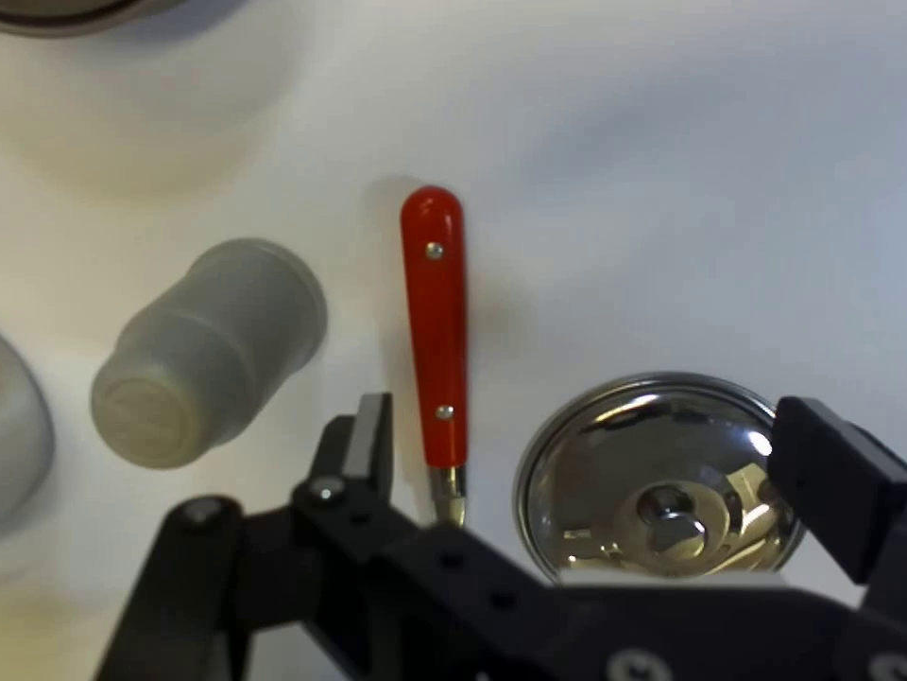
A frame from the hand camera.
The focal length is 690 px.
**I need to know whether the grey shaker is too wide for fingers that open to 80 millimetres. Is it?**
no

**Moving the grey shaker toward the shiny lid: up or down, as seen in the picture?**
down

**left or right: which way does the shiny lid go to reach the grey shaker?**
left

